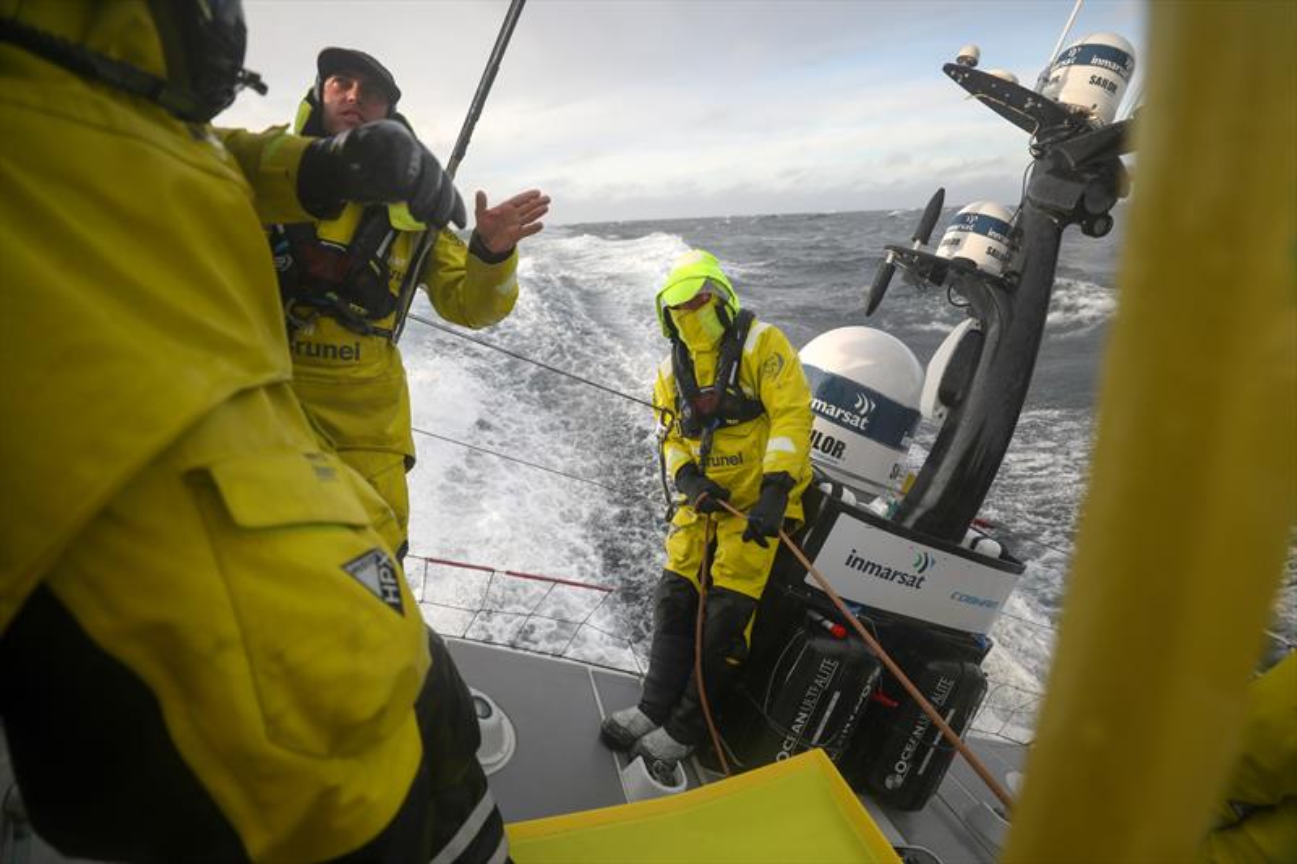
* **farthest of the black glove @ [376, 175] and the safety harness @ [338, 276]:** The safety harness.
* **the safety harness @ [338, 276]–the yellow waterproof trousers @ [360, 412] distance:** 0.35 m.
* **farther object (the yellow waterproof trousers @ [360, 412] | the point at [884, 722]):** The point at [884, 722].
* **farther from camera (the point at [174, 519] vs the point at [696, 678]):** The point at [696, 678].
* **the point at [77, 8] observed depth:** 0.98 m.
